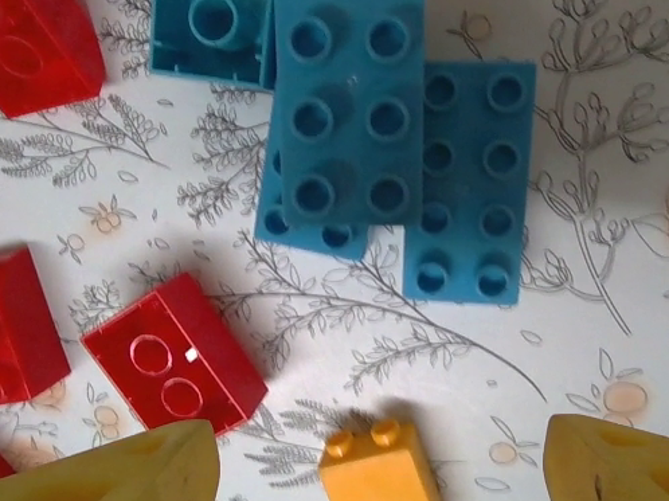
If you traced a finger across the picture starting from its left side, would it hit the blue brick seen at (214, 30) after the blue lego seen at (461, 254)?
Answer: no
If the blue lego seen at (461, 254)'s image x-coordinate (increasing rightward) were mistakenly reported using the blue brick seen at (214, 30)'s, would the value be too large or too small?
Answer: too small
